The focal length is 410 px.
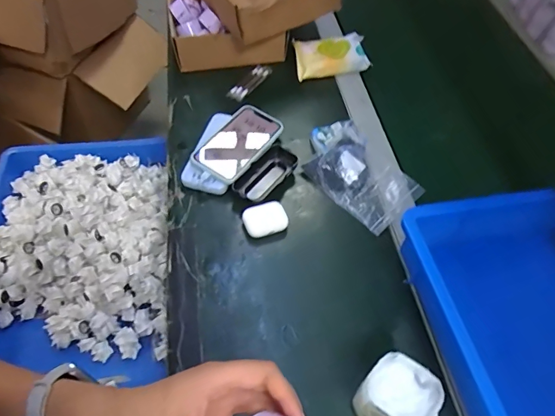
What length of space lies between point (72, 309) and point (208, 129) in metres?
0.396

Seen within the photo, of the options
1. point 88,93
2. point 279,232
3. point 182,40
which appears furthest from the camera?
point 88,93

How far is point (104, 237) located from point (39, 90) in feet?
2.544

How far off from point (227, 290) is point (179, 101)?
14.63 inches

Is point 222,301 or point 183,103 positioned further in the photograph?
point 183,103

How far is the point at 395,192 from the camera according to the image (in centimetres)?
61.9

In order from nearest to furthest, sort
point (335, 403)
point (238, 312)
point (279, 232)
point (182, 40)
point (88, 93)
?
point (335, 403)
point (238, 312)
point (279, 232)
point (182, 40)
point (88, 93)

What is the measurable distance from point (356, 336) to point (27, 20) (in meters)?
1.157

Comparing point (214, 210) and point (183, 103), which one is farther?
point (183, 103)

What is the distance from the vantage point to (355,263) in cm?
55.6

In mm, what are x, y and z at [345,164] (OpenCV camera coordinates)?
(104, -67, 635)

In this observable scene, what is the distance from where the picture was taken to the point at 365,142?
65.0 centimetres

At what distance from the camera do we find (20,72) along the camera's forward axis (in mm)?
1204

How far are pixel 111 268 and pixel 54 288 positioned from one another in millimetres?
109

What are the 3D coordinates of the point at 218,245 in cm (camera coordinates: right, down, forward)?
(-8.0, 5.0, 55.3)

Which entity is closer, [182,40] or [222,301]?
[222,301]

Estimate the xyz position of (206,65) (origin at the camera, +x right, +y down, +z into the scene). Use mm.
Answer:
(-132, -265, 767)

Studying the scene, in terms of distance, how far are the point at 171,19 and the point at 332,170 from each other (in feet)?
1.385

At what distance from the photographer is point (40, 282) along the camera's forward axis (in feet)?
2.350

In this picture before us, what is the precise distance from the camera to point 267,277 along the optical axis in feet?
1.730

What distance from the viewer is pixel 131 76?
4.458ft

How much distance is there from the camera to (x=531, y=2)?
94.2 centimetres

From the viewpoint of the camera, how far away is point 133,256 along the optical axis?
0.737 m
